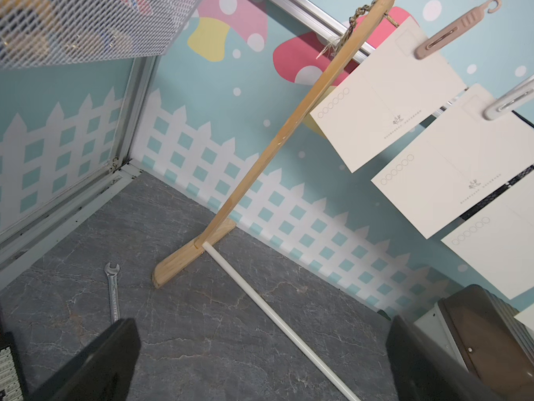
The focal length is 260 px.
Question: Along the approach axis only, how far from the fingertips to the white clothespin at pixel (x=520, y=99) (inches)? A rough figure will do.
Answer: 7 inches more.

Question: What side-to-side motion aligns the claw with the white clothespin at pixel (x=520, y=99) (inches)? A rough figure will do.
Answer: 10 inches right, more or less.

